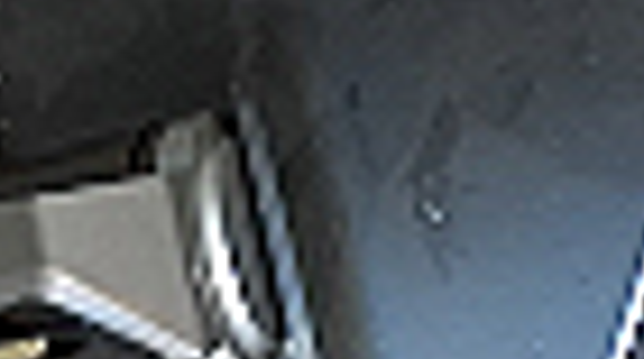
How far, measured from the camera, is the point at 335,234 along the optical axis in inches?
16.33

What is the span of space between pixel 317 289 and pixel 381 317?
35mm

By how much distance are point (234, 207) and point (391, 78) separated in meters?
0.110

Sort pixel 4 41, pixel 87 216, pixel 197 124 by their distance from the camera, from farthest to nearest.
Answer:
1. pixel 4 41
2. pixel 197 124
3. pixel 87 216

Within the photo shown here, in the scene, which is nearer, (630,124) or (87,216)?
(87,216)

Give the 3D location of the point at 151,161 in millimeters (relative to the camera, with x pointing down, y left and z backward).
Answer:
(-8, 76, -352)

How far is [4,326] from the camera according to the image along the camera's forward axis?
29.4 centimetres

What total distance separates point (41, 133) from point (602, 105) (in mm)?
319

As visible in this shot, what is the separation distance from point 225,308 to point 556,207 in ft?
0.543

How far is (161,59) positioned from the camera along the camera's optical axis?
0.472 m

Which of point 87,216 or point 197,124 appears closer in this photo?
point 87,216

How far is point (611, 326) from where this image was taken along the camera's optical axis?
0.387 metres

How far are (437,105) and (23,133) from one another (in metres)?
0.256

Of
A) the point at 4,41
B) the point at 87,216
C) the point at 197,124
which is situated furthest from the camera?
the point at 4,41

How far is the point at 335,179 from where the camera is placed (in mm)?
417

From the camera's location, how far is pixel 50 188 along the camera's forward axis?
359 millimetres

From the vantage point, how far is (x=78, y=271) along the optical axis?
273mm

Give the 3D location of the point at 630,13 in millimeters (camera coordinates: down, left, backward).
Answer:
(-79, -146, -391)

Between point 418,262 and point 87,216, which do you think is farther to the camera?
point 418,262

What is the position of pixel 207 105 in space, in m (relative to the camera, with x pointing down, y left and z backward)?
(-0.043, 0.067, -0.462)

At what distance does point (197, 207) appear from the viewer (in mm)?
342

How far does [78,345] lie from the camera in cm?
28.9
